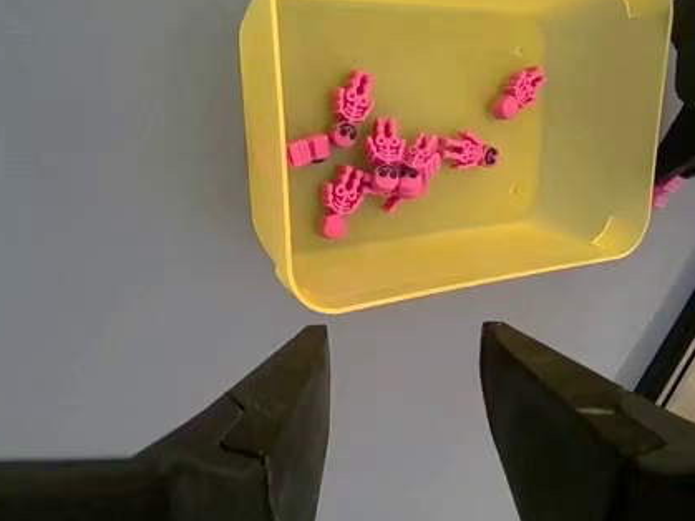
Question: The spot at (234, 400) vs the spot at (387, 413), which is nearer the lens?
Answer: spot at (234, 400)

Question: What's the depth to the spot at (619, 417)? (Unit: centimeters)
Answer: 6.6

Question: The spot at (387, 413) is how far from the spot at (476, 224)? (Unit: centimeters)
Answer: 11.6

Question: depth from camera for the spot at (128, 77)
(Unit: centimeters)
Answer: 20.9

Question: Find which of the spot at (425, 495) and the spot at (443, 214) lies farther from the camera.
Answer: spot at (425, 495)

